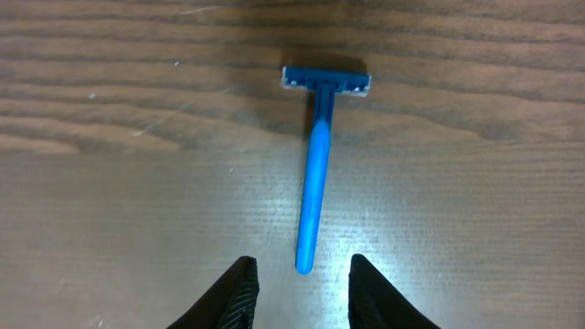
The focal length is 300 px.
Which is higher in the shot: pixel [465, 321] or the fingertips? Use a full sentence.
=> The fingertips are higher in the shot.
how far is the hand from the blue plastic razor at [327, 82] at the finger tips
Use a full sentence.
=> The Euclidean distance from the gripper fingertips to the blue plastic razor at [327, 82] is 8.6 centimeters.
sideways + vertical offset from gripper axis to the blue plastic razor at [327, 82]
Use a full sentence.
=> The sideways and vertical offset from the gripper's axis to the blue plastic razor at [327, 82] is 1.6 centimeters to the right and 4.5 centimeters up.
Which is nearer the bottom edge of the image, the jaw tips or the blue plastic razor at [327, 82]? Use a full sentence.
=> The jaw tips are closer to the bottom edge than the blue plastic razor at [327, 82].
